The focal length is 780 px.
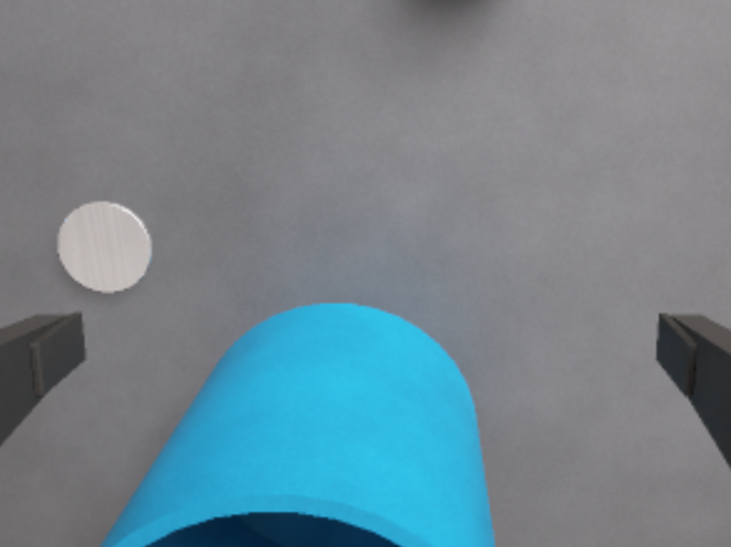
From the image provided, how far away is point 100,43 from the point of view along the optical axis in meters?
0.198

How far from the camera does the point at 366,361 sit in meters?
0.177

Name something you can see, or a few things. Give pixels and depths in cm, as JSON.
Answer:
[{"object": "coin", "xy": [105, 247], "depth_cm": 21.1}]

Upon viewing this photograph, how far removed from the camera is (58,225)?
0.212 metres

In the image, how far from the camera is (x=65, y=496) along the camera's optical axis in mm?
235

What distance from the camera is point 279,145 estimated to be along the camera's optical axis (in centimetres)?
20.2

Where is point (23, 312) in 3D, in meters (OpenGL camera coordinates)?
(-0.091, -0.010, -0.219)

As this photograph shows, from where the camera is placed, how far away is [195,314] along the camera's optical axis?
0.710ft

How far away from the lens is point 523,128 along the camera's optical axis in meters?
0.196

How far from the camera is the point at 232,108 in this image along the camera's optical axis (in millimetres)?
200
